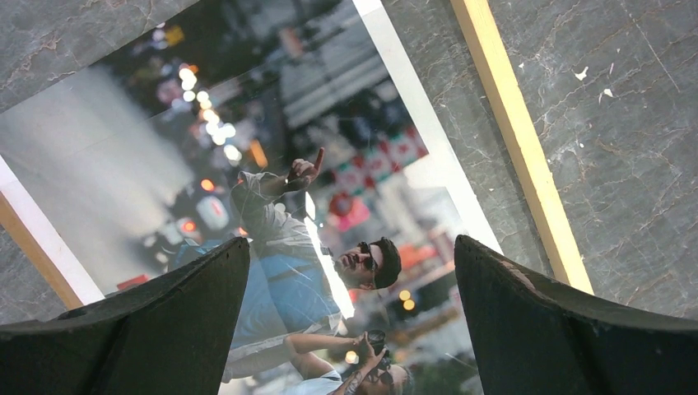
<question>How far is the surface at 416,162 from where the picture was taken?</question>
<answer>About 260 mm</answer>
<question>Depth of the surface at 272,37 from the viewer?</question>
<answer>About 243 mm</answer>
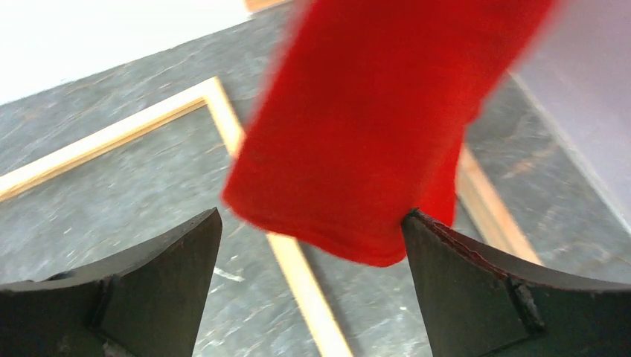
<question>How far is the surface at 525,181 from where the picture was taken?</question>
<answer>About 315 mm</answer>
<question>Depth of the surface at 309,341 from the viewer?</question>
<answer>About 279 mm</answer>
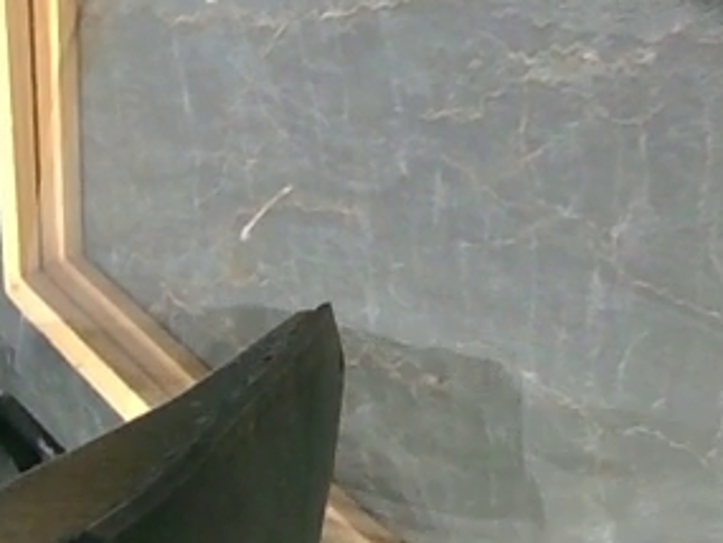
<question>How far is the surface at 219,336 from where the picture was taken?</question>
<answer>About 343 mm</answer>
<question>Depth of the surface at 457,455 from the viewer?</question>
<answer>About 263 mm</answer>
